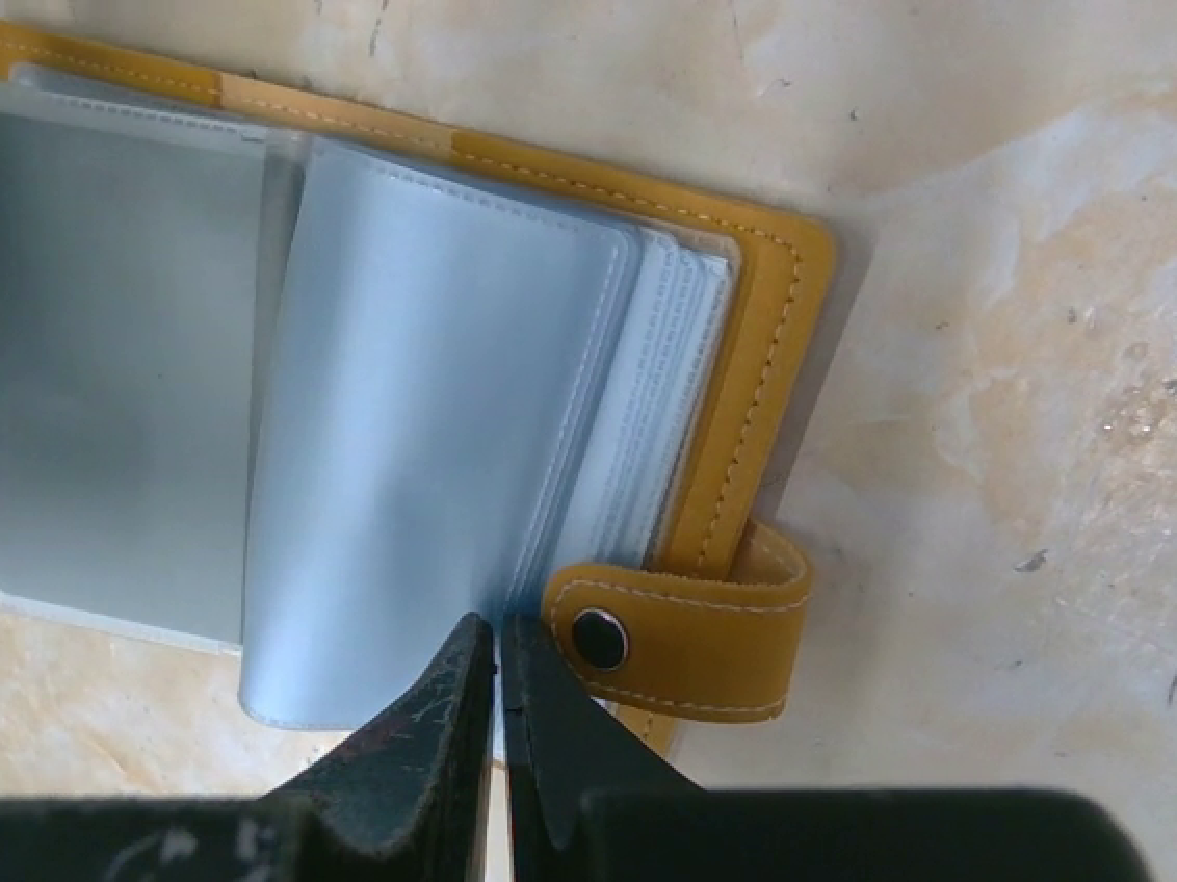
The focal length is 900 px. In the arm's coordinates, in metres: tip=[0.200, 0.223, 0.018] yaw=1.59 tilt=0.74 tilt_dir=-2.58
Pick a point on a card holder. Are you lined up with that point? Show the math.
Card holder: at (703, 608)
Spot straight below the gripper: (522, 612)
Offset right in the picture ~ 0.035 m
Offset up in the picture ~ 0.011 m
Picture right, in the arm's axes = (cos(yaw), sin(yaw)) = (cos(1.59), sin(1.59)) = (-0.019, 1.000)
Picture up, in the arm's axes = (-sin(yaw), cos(yaw)) = (-1.000, -0.019)
Move = offset right * picture right + offset up * picture up = 0.035 * (-0.019, 1.000) + 0.011 * (-1.000, -0.019) = (-0.012, 0.035) m
Target = tip + move = (0.200, 0.223) + (-0.012, 0.035) = (0.188, 0.258) m
Length of the move = sqrt((-0.012)**2 + 0.035**2) = 0.037 m
Lined up (within 0.02 m)? 0.037 >= 0.02, so no
